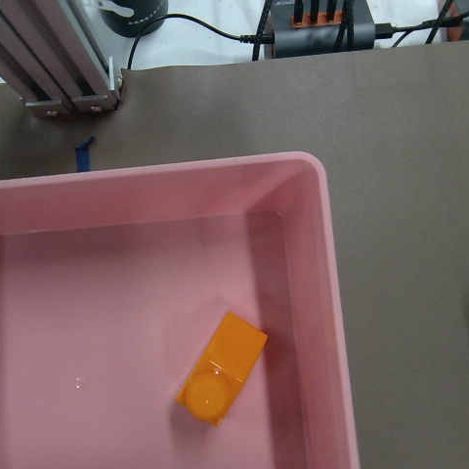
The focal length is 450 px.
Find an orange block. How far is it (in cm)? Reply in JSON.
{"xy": [213, 385], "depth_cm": 25.7}
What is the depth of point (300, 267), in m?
0.287
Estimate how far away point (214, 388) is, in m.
0.256
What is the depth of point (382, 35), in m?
0.432
